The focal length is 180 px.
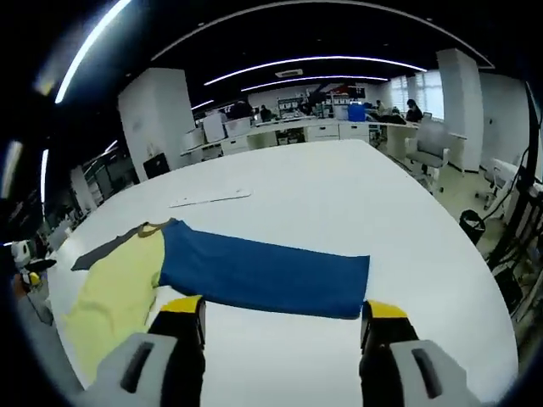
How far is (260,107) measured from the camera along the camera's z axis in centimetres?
509.7

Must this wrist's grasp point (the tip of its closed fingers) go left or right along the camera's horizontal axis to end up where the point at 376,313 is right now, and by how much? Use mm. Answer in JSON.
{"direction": "right", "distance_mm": 41}

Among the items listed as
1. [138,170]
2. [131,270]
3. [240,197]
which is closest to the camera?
[131,270]

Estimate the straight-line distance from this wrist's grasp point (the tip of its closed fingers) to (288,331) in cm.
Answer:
5.7

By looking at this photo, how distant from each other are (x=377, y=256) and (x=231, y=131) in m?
2.399

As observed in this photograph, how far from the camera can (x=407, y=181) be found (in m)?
0.386

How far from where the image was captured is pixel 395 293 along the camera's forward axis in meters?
0.161

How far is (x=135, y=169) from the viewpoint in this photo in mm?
2378

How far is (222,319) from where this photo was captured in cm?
16.6

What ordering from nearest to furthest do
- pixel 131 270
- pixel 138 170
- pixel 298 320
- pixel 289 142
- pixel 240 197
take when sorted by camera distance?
pixel 298 320, pixel 131 270, pixel 240 197, pixel 138 170, pixel 289 142

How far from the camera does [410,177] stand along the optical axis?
1.331 ft

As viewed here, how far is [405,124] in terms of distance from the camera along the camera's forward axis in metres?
1.857

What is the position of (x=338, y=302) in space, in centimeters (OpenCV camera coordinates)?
(6.0, 8.8, 16.2)

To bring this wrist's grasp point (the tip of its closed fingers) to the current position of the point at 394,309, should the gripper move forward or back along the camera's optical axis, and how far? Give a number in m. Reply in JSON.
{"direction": "back", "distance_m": 0.050}

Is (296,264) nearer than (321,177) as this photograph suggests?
Yes

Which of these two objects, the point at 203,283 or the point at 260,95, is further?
the point at 260,95

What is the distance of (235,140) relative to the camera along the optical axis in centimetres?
213.9

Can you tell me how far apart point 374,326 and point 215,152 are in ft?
12.055

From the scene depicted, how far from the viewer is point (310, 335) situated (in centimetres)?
13.8

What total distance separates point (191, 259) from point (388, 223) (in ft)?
1.111

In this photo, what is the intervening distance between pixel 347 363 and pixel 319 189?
362 mm

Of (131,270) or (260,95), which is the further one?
(260,95)

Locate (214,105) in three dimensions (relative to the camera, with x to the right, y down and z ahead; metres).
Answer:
(-2.048, -3.434, 4.485)

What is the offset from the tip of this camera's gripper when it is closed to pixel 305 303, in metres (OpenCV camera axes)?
(0.014, 0.035, 0.043)

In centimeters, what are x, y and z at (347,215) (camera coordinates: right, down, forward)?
(12.2, -0.1, 31.2)

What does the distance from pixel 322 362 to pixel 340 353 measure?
0.058 feet

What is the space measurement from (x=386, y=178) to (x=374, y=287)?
35.0 centimetres
